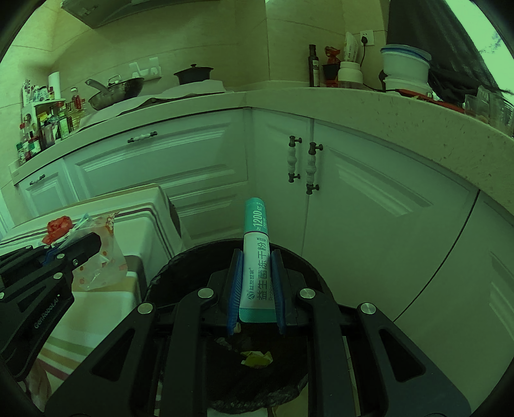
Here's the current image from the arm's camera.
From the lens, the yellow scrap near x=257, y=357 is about 11.6 inches away.
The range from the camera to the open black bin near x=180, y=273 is 12.1 inches.
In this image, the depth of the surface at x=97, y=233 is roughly 4.9 inches.
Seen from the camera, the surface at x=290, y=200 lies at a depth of 22.7 inches.
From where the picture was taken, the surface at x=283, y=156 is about 21.4 inches away.
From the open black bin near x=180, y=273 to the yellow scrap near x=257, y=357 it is 8.5 inches.
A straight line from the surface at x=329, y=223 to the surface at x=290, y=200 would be 7.0 inches long.
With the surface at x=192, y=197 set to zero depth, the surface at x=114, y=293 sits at -25.2 inches.
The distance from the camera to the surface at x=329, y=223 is 16.4 inches.
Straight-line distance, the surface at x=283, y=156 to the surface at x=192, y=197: 17.6 inches.
